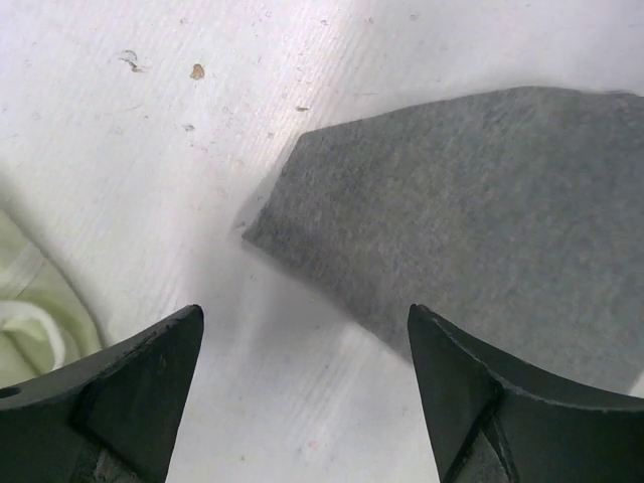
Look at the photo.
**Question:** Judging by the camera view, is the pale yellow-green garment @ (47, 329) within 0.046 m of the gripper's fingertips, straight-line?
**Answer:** nope

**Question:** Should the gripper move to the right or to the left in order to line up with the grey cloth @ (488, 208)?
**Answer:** right

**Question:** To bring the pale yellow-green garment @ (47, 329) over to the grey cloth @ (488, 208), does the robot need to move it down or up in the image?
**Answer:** up

